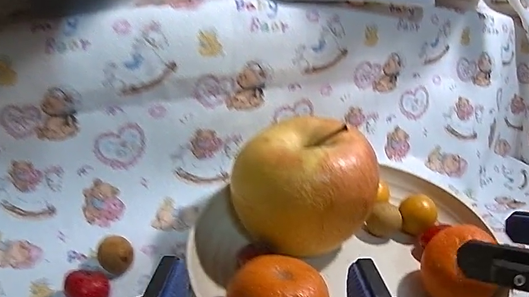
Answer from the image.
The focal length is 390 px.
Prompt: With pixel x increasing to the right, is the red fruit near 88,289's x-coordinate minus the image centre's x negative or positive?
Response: Negative.

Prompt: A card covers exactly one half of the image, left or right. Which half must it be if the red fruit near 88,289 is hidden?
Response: Left.

